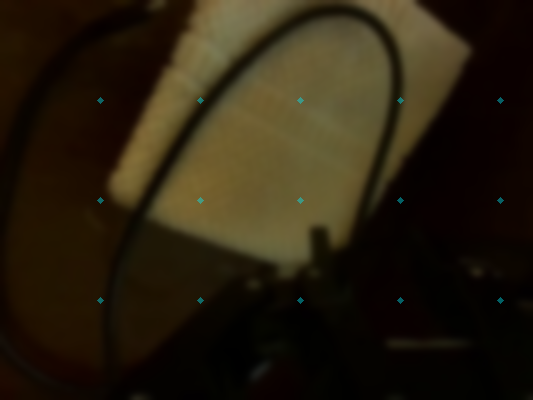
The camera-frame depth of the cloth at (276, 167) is 18.7 centimetres.
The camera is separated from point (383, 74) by 18.1 centimetres.
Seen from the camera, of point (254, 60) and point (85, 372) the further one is point (85, 372).
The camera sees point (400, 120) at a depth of 19.2 centimetres.
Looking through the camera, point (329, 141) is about 19.1 centimetres away.
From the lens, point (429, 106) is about 19.2 centimetres away.
